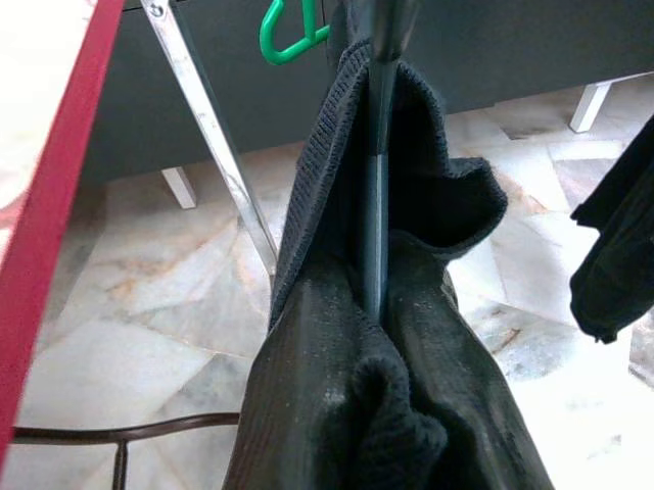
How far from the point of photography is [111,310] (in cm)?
94.2

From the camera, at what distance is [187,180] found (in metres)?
1.071

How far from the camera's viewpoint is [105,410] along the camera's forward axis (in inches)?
31.17

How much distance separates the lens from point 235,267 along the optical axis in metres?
0.989

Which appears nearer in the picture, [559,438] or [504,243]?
[559,438]

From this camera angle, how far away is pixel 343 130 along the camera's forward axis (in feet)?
0.263

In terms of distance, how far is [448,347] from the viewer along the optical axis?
0.060m

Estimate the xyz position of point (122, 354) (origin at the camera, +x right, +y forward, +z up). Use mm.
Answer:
(-452, 873, -243)

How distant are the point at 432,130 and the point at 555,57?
959mm

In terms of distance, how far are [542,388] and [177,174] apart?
0.913 metres

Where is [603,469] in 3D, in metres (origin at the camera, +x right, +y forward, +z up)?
(0.440, 0.675, -0.375)

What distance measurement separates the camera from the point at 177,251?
103.3 cm

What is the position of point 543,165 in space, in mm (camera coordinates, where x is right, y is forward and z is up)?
(555, 1098, 199)

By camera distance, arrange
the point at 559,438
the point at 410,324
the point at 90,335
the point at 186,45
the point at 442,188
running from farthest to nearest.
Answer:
1. the point at 90,335
2. the point at 559,438
3. the point at 186,45
4. the point at 442,188
5. the point at 410,324

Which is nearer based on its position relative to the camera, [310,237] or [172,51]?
[310,237]

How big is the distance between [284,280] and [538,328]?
877 millimetres

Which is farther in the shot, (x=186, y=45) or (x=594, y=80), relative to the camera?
(x=594, y=80)

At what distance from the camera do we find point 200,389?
2.667 ft

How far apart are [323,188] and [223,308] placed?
0.892m

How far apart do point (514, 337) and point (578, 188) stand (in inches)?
18.41

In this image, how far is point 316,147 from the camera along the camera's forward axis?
3.43 inches

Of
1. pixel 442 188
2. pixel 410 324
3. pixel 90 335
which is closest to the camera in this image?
pixel 410 324

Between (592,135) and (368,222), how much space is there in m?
1.313
